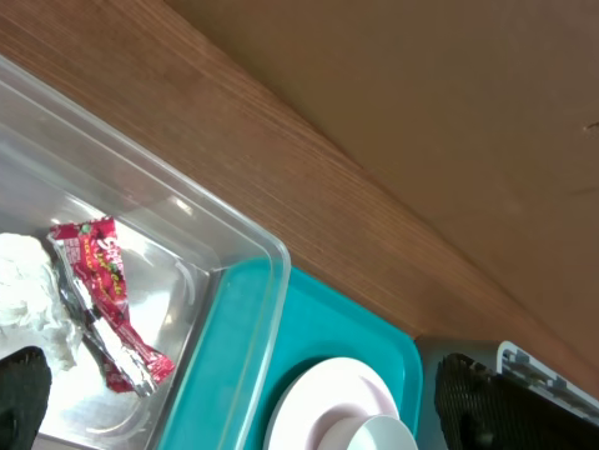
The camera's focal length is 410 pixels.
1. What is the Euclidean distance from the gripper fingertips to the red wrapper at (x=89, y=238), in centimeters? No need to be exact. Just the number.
23
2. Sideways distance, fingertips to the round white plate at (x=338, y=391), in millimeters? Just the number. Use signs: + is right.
+99
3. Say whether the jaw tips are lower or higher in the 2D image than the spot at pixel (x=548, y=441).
higher
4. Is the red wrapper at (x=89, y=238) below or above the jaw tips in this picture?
above
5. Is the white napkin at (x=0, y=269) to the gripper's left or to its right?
left
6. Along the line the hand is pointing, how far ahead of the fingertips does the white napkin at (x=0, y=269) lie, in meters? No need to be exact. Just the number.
0.16
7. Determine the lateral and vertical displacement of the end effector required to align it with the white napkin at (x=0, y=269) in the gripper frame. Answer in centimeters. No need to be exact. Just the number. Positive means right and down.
-16, +7
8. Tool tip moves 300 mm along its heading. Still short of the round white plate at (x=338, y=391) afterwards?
no
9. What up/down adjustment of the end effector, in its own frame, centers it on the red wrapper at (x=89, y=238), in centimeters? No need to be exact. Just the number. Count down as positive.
+7
